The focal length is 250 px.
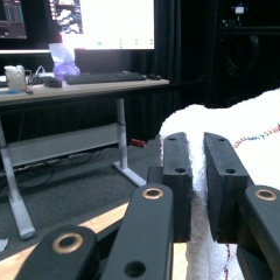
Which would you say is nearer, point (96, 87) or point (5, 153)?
point (96, 87)

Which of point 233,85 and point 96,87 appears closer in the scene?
point 96,87

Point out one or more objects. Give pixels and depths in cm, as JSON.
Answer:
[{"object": "towel", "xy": [272, 145], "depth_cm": 12.4}]

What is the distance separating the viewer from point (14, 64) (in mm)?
1473

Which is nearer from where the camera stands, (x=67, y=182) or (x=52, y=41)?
(x=52, y=41)

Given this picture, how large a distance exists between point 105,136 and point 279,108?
176.5 cm

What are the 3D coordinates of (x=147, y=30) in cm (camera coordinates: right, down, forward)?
(5.3, -70.8, 164.7)

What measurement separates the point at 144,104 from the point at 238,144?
2318 mm

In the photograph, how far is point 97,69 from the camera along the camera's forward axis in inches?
74.58

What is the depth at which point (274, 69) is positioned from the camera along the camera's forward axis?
1217 mm

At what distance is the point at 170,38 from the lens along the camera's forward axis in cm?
230.6

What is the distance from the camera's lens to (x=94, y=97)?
3.760 feet

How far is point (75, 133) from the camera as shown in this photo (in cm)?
174.8

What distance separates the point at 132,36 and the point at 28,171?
1.263 meters

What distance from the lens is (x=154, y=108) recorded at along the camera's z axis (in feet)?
8.131

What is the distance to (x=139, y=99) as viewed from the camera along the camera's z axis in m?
2.368

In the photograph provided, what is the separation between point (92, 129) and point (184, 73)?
0.736 metres

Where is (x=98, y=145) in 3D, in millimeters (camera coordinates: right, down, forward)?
(-291, 38, 1868)
